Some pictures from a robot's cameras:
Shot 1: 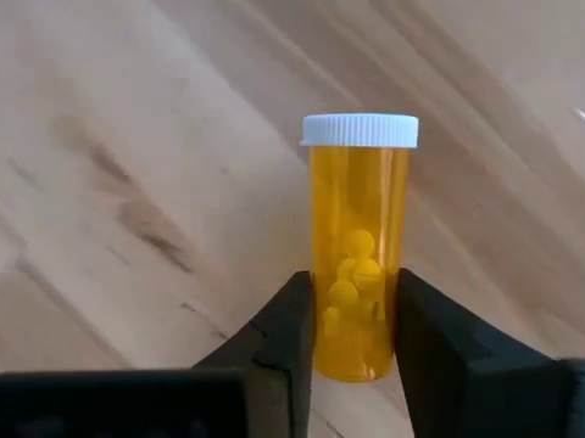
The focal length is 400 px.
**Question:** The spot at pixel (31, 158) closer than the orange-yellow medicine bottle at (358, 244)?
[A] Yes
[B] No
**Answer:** [B]

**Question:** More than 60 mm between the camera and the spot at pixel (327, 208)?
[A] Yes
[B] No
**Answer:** [A]

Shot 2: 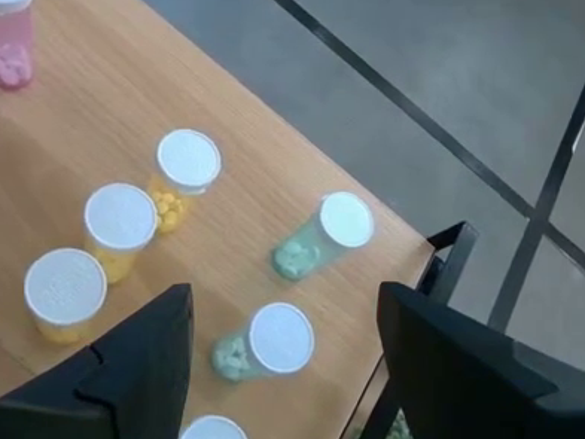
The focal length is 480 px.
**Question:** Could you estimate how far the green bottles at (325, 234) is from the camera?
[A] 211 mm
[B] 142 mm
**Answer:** [A]

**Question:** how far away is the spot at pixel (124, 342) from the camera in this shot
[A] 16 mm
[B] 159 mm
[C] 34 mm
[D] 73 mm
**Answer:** [D]

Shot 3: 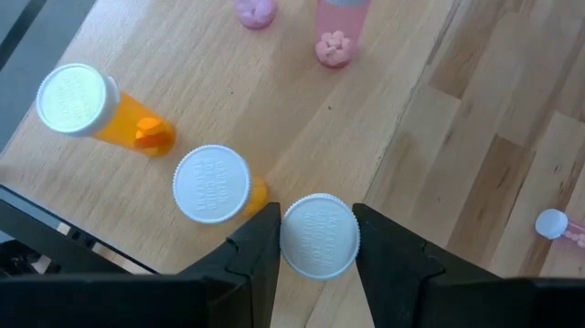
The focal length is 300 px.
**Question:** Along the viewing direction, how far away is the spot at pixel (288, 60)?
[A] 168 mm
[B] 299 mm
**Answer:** [A]

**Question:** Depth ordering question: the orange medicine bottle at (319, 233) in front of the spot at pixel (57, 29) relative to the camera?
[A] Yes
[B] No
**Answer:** [A]

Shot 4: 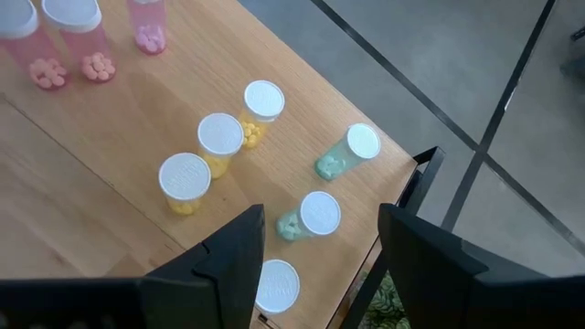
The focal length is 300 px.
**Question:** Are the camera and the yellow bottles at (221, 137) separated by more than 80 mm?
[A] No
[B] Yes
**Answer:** [B]

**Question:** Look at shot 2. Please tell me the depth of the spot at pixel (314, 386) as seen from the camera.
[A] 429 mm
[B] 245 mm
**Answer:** [B]

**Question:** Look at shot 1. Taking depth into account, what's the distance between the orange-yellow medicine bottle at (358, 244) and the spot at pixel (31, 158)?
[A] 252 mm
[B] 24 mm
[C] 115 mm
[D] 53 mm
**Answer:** [C]

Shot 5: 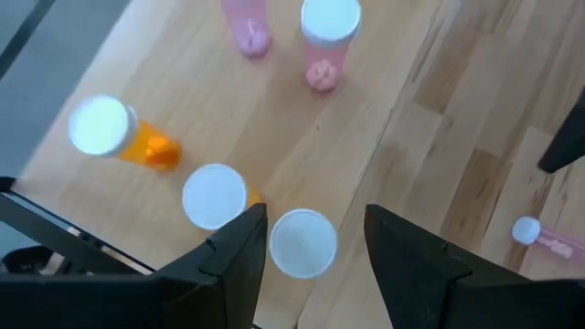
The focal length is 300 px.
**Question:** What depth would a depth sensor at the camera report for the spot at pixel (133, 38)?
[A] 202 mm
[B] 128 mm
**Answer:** [A]

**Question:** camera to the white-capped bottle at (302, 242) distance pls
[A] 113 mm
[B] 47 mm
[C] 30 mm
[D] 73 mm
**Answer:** [A]

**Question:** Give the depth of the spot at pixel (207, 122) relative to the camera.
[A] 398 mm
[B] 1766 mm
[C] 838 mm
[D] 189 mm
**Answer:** [D]

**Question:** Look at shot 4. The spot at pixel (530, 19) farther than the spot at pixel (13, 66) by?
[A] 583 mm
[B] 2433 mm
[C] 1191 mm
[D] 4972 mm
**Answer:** [B]

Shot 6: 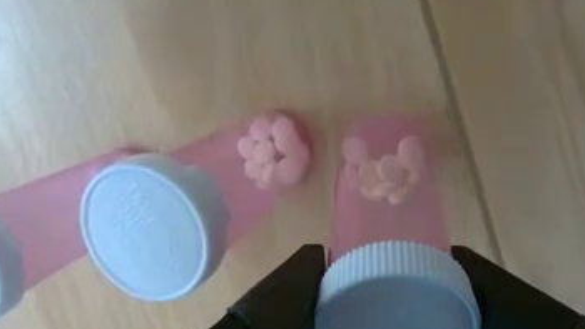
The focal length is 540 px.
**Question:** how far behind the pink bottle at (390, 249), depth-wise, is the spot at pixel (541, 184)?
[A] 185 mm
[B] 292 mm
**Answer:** [A]

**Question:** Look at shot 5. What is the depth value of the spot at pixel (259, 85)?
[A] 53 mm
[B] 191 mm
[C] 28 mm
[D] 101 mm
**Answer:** [B]

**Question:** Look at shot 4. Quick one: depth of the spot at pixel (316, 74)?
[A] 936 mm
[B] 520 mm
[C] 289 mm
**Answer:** [C]

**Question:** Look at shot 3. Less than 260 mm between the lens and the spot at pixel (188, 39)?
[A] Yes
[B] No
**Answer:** [A]

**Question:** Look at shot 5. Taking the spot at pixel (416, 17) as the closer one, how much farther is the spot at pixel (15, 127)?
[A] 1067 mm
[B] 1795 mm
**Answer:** [A]

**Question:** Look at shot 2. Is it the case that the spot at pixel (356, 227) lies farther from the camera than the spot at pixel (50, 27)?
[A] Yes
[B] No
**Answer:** [B]

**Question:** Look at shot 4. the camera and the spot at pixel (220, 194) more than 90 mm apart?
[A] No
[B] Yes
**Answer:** [B]

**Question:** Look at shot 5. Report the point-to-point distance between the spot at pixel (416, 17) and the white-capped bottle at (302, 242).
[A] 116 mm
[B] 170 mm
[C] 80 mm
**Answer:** [B]

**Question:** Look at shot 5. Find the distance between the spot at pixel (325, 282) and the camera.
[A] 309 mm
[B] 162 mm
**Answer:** [A]

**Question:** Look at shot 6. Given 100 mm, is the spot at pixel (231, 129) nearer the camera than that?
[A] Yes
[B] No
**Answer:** [B]

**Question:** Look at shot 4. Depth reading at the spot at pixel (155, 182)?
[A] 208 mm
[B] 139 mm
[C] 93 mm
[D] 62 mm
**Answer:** [A]

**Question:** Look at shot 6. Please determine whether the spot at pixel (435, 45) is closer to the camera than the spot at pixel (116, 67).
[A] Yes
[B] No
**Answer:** [A]

